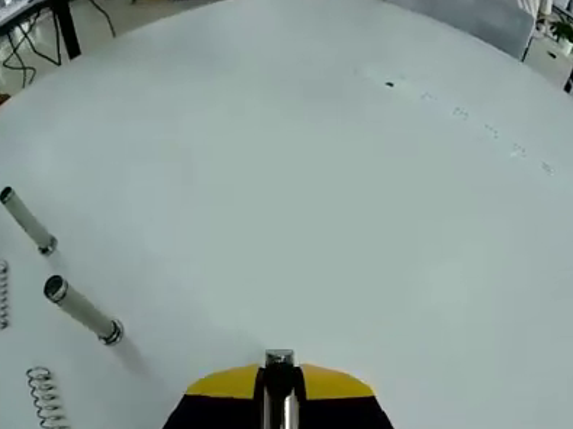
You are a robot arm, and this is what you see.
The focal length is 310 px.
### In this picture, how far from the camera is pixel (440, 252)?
192 mm

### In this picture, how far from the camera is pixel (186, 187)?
216 mm

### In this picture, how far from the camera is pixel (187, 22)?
500 mm

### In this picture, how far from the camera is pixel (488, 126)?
320 mm

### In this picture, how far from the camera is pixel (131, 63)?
376 mm

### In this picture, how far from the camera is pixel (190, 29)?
466 mm

